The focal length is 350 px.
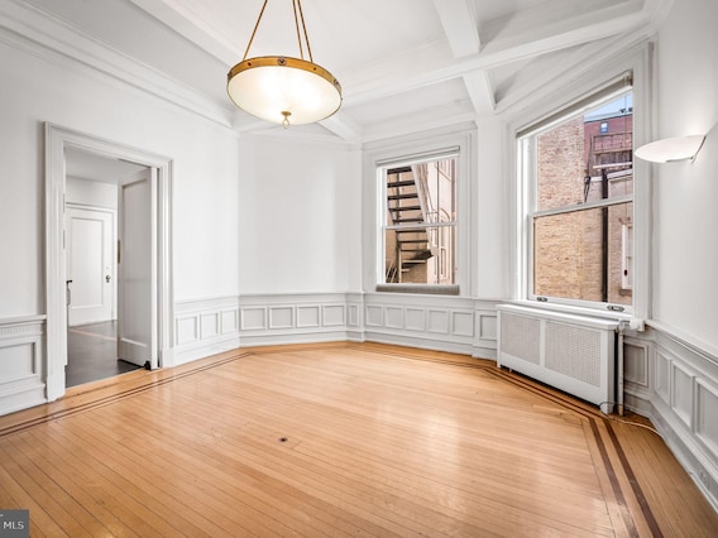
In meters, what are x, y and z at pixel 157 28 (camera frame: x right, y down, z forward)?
(-1.74, -2.07, 2.97)

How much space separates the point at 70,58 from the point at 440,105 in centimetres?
394

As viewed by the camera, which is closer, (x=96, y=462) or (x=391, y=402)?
(x=96, y=462)

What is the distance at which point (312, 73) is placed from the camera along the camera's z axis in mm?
2026

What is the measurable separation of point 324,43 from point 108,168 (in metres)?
4.86

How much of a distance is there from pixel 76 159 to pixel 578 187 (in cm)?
694

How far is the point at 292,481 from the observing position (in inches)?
76.6

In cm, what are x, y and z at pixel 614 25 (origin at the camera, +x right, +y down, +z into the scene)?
(193, -184, 275)

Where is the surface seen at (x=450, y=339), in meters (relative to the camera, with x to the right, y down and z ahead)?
(1.23, 0.95, 4.82)

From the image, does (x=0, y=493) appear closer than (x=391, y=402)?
Yes

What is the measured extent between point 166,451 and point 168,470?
0.83 ft

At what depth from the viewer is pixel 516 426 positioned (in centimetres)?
269

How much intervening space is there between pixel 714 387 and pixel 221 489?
8.60ft

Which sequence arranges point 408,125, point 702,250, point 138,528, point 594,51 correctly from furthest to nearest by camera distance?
point 408,125, point 594,51, point 702,250, point 138,528

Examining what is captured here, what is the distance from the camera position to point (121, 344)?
4.30 m

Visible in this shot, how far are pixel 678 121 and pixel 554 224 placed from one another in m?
1.54

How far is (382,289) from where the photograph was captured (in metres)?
5.35

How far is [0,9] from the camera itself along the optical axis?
8.19 feet

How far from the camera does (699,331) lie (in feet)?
6.80

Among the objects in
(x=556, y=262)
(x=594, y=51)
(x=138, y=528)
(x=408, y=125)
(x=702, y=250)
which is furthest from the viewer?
(x=408, y=125)

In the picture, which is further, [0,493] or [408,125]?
[408,125]

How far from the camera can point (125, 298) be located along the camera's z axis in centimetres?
424

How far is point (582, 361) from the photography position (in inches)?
121
